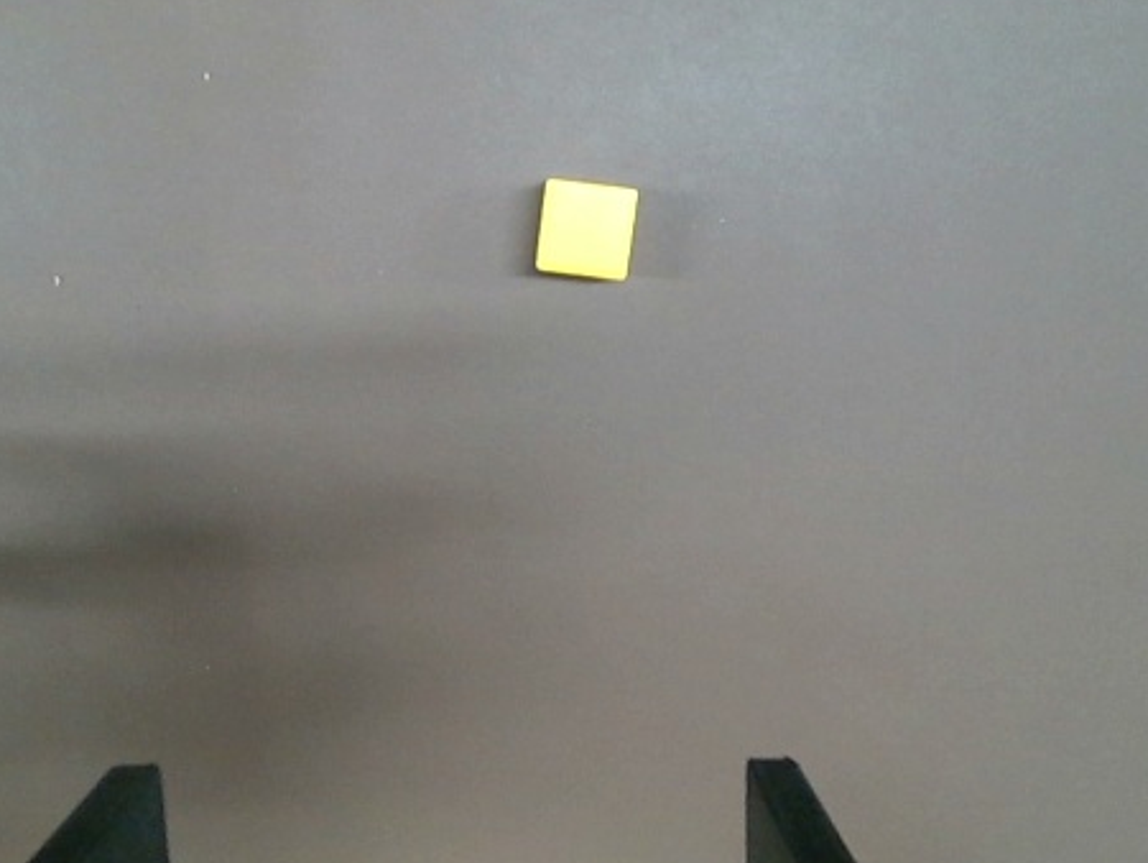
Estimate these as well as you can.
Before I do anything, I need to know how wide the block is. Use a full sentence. The real-world width of the block is close to 5.2cm.
